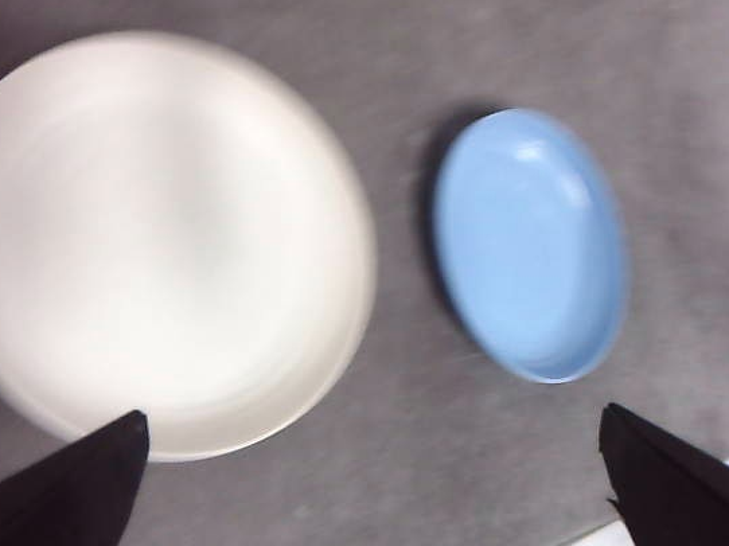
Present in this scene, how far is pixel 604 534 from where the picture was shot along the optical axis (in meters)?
0.475

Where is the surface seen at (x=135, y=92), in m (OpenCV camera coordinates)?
(-0.113, -0.090, 0.307)

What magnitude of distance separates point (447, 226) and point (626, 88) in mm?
311

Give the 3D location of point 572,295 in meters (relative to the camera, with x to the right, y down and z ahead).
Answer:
(0.165, 0.018, 0.482)

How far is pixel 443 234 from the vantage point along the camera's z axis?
394 millimetres

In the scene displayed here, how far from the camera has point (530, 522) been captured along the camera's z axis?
1.405 feet

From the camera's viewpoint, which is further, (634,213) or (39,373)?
(634,213)

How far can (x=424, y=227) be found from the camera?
409mm

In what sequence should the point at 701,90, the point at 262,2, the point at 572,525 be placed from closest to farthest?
1. the point at 262,2
2. the point at 572,525
3. the point at 701,90

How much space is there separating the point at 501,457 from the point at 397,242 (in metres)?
0.167

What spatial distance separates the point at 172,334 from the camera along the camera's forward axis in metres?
0.304

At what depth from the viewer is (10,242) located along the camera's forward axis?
0.271 meters

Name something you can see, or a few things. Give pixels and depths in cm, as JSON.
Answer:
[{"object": "white plate", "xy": [154, 237], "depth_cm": 30.7}, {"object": "blue plate", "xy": [531, 242], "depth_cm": 46.3}]

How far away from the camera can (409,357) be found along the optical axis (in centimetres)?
38.7

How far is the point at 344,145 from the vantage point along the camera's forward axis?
1.261ft

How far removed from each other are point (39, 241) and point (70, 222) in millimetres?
16

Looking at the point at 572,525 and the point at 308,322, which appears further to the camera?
the point at 572,525

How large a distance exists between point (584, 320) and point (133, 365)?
0.338 meters
